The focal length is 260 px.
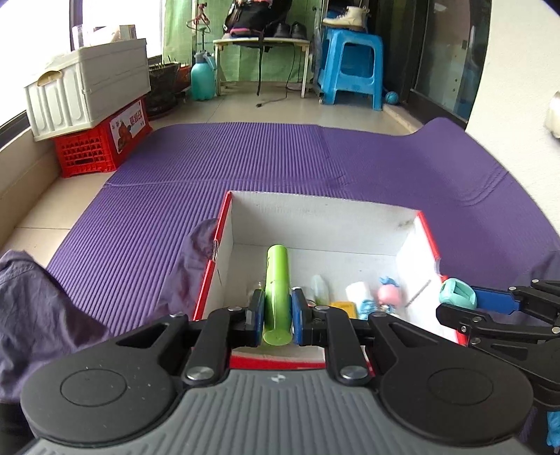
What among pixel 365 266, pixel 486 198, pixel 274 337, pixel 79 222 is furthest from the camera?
pixel 486 198

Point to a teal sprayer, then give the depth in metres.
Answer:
[203,75], 1.126 metres

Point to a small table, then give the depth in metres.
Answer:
(263, 44), 1.126 metres

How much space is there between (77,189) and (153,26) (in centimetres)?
135.8

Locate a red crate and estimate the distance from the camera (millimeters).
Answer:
(98,147), 601 millimeters

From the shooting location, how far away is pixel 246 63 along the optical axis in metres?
1.407

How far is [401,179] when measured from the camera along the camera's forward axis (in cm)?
65.0

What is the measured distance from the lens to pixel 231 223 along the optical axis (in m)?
0.366

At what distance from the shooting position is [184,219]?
48.5 centimetres

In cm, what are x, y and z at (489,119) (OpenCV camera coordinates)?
(63.8, -33.6, 53.7)

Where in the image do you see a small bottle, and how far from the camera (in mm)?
(320, 289), 349 mm

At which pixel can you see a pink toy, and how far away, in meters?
[389, 292], 0.334 meters

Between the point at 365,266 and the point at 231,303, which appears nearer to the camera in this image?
the point at 231,303

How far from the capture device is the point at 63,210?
1.655 feet

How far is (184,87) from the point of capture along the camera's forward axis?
1159 mm

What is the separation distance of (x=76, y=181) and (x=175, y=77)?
714 mm

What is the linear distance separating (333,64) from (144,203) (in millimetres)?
1135

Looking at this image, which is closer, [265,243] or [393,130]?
[265,243]

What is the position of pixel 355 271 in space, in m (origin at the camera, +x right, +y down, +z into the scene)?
(0.122, 0.061, 0.390)

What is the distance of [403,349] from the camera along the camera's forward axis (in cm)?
6.5

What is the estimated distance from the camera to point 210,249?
1.269ft

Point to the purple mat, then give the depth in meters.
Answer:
(175, 175), 0.609 meters

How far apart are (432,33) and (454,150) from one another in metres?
0.884
